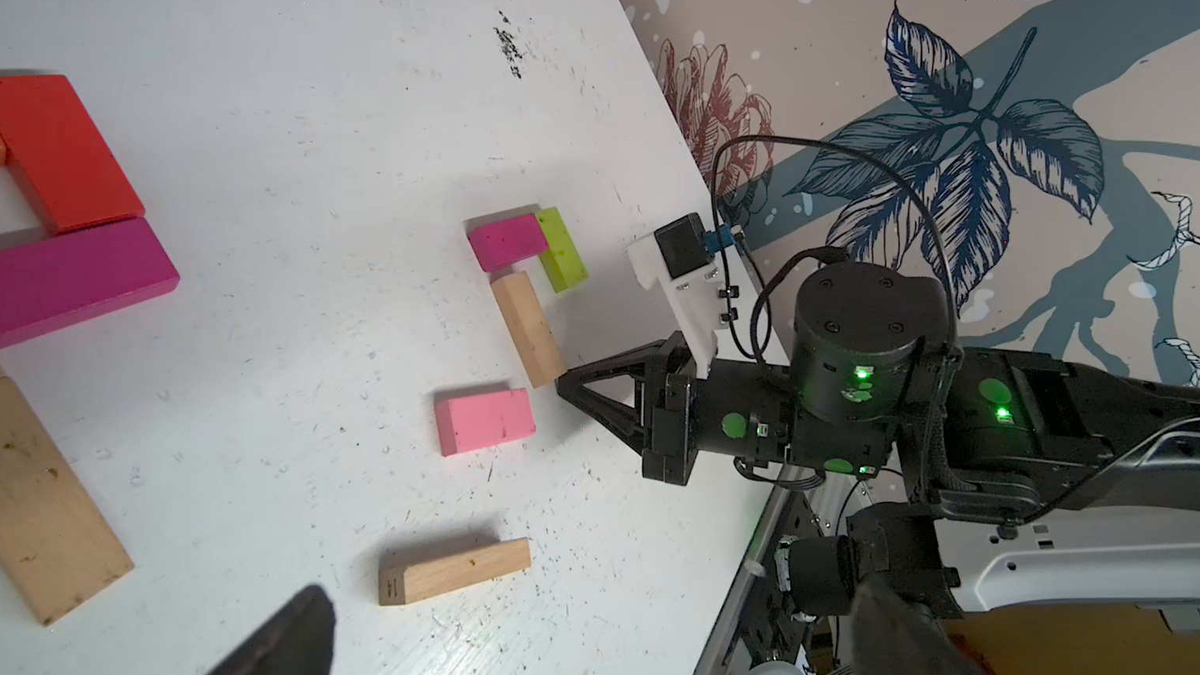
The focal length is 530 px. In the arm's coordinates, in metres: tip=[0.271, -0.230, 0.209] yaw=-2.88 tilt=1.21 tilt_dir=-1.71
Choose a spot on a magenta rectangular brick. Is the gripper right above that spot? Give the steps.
Magenta rectangular brick: pixel (35, 288)
Where the gripper would land: (242, 641)
Error right in the picture ≈ -0.106 m
Error up in the picture ≈ 0.101 m
Picture right, in the arm's axes = (cos(yaw), sin(yaw)) = (cos(-2.88), sin(-2.88)) = (-0.966, -0.259)
Picture up, in the arm's axes = (-sin(yaw), cos(yaw)) = (0.259, -0.966)
Move = error right × picture right + error up × picture up = -0.106 × (-0.966, -0.259) + 0.101 × (0.259, -0.966) = (0.129, -0.070) m
New position = tip + move = (0.271, -0.230) + (0.129, -0.070) = (0.400, -0.300) m
Length of the move = √(0.129² + (-0.070)²) = 0.147 m
Lined up (within 0.02 m)? 0.147 ≥ 0.02, so no
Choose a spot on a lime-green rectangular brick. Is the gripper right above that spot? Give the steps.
Lime-green rectangular brick: pixel (563, 262)
Where the gripper would land: (242, 641)
Error right in the picture ≈ 0.147 m
Error up in the picture ≈ 0.242 m
Picture right, in the arm's axes = (cos(yaw), sin(yaw)) = (cos(-2.88), sin(-2.88)) = (-0.966, -0.259)
Picture up, in the arm's axes = (-sin(yaw), cos(yaw)) = (0.259, -0.966)
Move = error right × picture right + error up × picture up = 0.147 × (-0.966, -0.259) + 0.242 × (0.259, -0.966) = (-0.079, -0.272) m
New position = tip + move = (0.271, -0.230) + (-0.079, -0.272) = (0.192, -0.502) m
Length of the move = √((-0.079)² + (-0.272)²) = 0.283 m
Lined up (within 0.02 m)? 0.283 ≥ 0.02, so no
